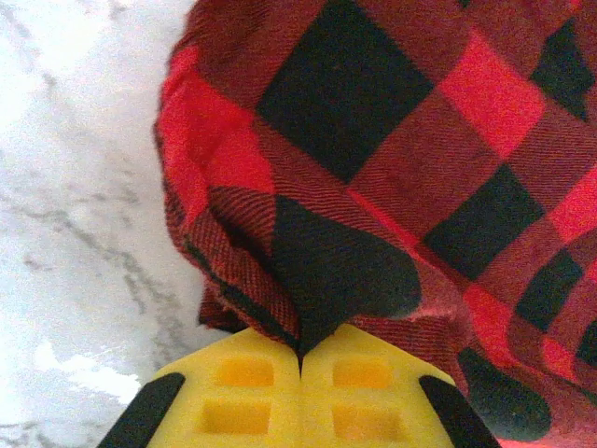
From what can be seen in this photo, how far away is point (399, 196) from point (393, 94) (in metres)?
0.036

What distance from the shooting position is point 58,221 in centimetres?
9.1

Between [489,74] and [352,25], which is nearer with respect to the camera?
[352,25]

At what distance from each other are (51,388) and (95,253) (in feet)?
0.131

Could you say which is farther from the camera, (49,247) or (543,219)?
(543,219)

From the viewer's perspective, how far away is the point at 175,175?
87 millimetres

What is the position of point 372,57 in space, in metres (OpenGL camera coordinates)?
(0.025, 0.054, -0.118)

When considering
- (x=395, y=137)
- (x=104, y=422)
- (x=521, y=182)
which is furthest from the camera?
(x=521, y=182)

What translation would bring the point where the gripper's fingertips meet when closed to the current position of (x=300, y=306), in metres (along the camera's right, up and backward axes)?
(0.000, 0.012, 0.017)

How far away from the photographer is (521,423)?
0.148 m

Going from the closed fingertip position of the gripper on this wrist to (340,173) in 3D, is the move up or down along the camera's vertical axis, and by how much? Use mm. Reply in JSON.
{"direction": "up", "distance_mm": 46}

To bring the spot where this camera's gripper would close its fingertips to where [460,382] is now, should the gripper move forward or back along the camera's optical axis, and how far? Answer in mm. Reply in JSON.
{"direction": "forward", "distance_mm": 30}

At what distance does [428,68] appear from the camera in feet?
0.414

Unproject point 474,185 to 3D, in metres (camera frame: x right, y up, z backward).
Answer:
(0.071, 0.015, -0.145)

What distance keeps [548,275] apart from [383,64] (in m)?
0.134

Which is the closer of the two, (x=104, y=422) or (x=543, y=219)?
(x=104, y=422)

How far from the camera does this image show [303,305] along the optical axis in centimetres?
7.8

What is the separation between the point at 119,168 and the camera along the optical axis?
0.311 feet

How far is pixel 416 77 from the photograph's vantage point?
0.126m

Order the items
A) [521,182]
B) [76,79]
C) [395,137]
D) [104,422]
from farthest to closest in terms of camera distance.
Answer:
[521,182], [395,137], [104,422], [76,79]

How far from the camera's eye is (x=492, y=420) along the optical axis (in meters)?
0.141

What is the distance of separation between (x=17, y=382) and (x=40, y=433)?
18 millimetres

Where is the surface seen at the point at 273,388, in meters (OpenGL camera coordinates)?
(-0.004, -0.028, -0.061)

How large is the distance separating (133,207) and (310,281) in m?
0.053

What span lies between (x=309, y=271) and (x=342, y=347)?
1.8 cm

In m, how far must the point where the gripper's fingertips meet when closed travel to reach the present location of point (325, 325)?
0.020

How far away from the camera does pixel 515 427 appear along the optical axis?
5.77 inches
